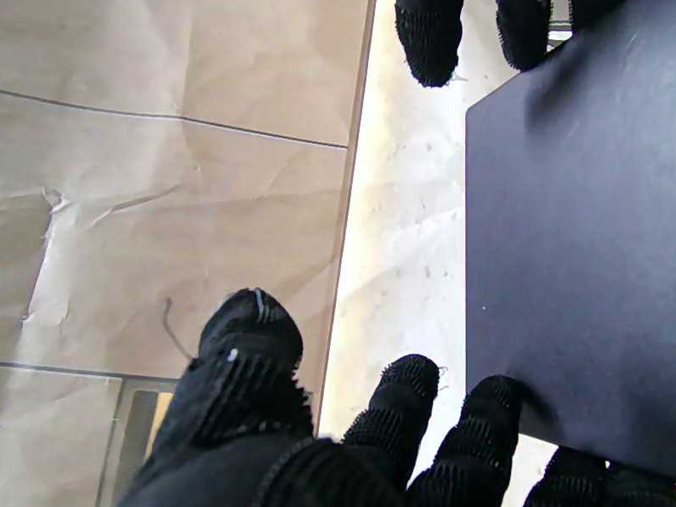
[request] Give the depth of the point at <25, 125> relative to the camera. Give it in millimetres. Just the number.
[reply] 464
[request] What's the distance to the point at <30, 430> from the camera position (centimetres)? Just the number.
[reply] 37.9
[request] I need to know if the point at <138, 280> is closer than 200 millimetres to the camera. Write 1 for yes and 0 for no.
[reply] 0
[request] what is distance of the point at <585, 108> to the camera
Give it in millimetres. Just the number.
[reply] 128
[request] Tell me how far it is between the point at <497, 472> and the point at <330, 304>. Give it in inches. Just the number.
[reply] 12.7
